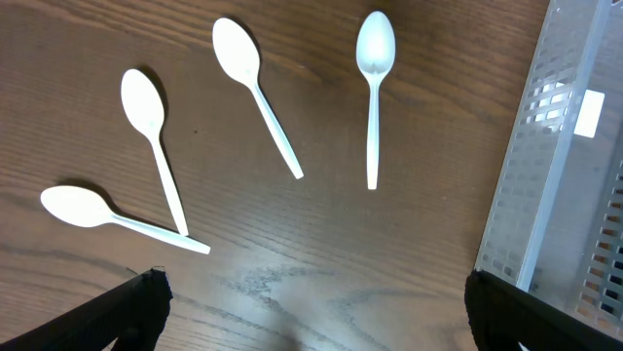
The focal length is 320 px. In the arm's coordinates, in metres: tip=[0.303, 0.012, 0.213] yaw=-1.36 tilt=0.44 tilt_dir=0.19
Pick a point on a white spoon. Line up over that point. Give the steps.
White spoon: pixel (141, 101)
Spot straight below the gripper: (310, 206)
Error right in the image ≈ -0.167 m
Error up in the image ≈ 0.101 m
Image right, in the arm's axes = (cos(yaw), sin(yaw)) = (cos(-1.36), sin(-1.36)) = (0.209, -0.978)
Image up, in the arm's axes = (-sin(yaw), cos(yaw)) = (0.978, 0.209)
Move = error right × image right + error up × image up = -0.167 × (0.209, -0.978) + 0.101 × (0.978, 0.209) = (0.064, 0.184) m
Goal = tip + move = (0.303, 0.012) + (0.064, 0.184) = (0.367, 0.196) m
Length of the move = √(0.064² + 0.184²) = 0.195 m
Lined up before moving (within 0.02 m)? 0.195 ≥ 0.02, so no
